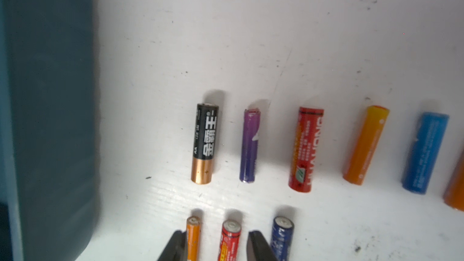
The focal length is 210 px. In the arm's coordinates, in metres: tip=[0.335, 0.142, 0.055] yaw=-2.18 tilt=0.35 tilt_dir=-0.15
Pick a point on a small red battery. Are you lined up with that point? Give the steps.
Small red battery: at (309, 122)
Going straight down, the gripper lands at: (224, 193)
Error right in the picture ≈ 0.049 m
Error up in the picture ≈ 0.049 m
Picture right, in the arm's axes = (cos(yaw), sin(yaw)) = (cos(-2.18), sin(-2.18)) = (-0.572, -0.820)
Picture up, in the arm's axes = (-sin(yaw), cos(yaw)) = (0.820, -0.572)
Move = error right · picture right + error up · picture up = 0.049 · (-0.572, -0.820) + 0.049 · (0.820, -0.572) = (0.012, -0.068) m
New position = tip + move = (0.335, 0.142) + (0.012, -0.068) = (0.347, 0.074) m
Distance to move = √(0.012² + (-0.068)²) = 0.069 m
Lined up (within 0.02 m)? 0.069 ≥ 0.02, so no
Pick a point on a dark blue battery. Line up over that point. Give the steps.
Dark blue battery: at (433, 121)
Going straight down, the gripper lands at: (224, 193)
Error right in the picture ≈ 0.111 m
Error up in the picture ≈ 0.051 m
Picture right, in the arm's axes = (cos(yaw), sin(yaw)) = (cos(-2.18), sin(-2.18)) = (-0.572, -0.820)
Picture up, in the arm's axes = (-sin(yaw), cos(yaw)) = (0.820, -0.572)
Move = error right · picture right + error up · picture up = 0.111 · (-0.572, -0.820) + 0.051 · (0.820, -0.572) = (-0.022, -0.120) m
New position = tip + move = (0.335, 0.142) + (-0.022, -0.120) = (0.313, 0.022) m
Distance to move = √((-0.022)² + (-0.120)²) = 0.122 m
Lined up before the move (within 0.02 m)? 0.122 ≥ 0.02, so no
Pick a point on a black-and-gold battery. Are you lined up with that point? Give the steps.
Black-and-gold battery: at (206, 117)
Going straight down, the gripper lands at: (224, 193)
Error right in the picture ≈ -0.010 m
Error up in the picture ≈ 0.051 m
Picture right, in the arm's axes = (cos(yaw), sin(yaw)) = (cos(-2.18), sin(-2.18)) = (-0.572, -0.820)
Picture up, in the arm's axes = (-sin(yaw), cos(yaw)) = (0.820, -0.572)
Move = error right · picture right + error up · picture up = -0.010 · (-0.572, -0.820) + 0.051 · (0.820, -0.572) = (0.048, -0.021) m
New position = tip + move = (0.335, 0.142) + (0.048, -0.021) = (0.383, 0.121) m
Distance to move = √(0.048² + (-0.021)²) = 0.052 m
Lined up (within 0.02 m)? 0.052 ≥ 0.02, so no
